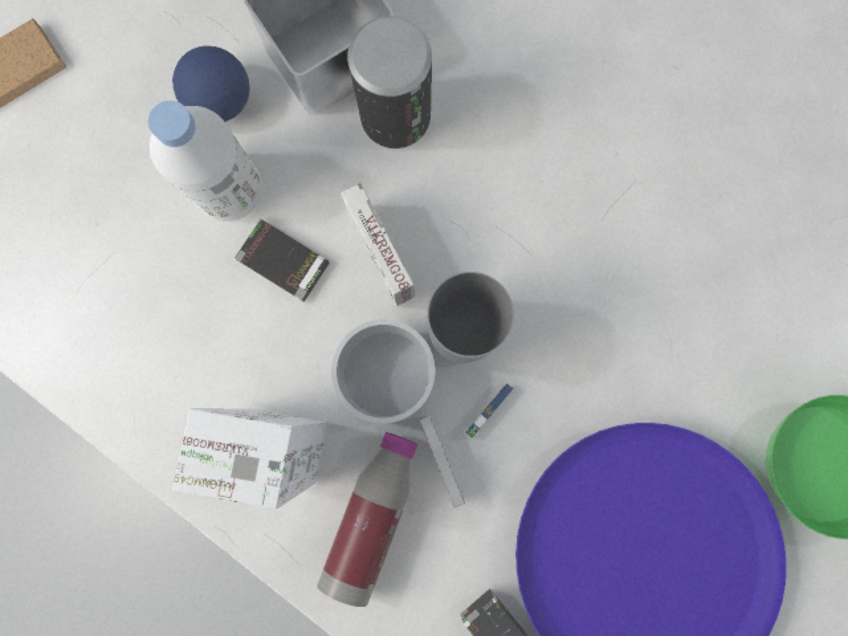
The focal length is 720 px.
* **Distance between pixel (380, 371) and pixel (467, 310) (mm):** 94
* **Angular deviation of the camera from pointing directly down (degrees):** 7
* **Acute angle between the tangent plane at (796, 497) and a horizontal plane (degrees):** 0
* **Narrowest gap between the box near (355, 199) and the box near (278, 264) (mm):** 36
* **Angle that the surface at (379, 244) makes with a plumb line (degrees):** 90
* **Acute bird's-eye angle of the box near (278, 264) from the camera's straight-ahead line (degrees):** 58
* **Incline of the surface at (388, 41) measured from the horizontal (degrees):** 0
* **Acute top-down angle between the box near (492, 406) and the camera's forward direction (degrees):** 40
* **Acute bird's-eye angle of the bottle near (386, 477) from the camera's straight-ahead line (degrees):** 21
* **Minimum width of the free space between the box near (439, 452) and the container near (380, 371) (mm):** 7
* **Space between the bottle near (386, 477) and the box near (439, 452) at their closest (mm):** 8
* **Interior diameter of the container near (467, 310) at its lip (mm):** 63
